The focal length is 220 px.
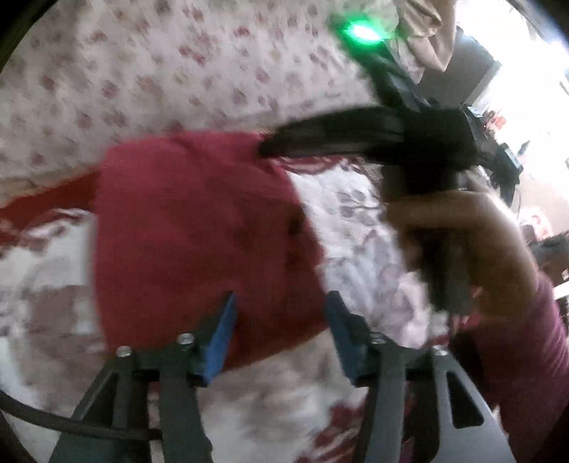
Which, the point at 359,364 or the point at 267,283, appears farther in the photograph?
the point at 267,283

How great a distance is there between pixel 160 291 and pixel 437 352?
0.18 meters

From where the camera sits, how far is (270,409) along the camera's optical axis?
138 mm

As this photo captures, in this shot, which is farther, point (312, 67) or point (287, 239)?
point (312, 67)

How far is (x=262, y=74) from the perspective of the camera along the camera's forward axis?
0.30m

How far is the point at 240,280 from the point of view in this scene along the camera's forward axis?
0.17 metres

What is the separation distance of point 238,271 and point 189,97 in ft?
0.92

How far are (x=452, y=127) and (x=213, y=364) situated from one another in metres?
0.15

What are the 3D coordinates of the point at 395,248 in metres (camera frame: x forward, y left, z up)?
(0.272, -0.157, -0.014)

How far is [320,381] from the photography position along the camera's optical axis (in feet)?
0.52

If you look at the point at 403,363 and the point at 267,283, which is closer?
the point at 403,363

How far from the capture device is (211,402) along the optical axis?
12.9 cm

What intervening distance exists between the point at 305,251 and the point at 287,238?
0.02 metres

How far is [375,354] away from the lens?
0.07 m

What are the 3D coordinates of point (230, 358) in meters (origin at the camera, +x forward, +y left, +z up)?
(0.141, 0.038, -0.088)

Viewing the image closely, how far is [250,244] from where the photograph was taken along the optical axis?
18.4cm

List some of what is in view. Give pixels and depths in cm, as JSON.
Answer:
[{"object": "red garment", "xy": [199, 242], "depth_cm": 17.1}]

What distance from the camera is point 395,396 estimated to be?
1.85 inches
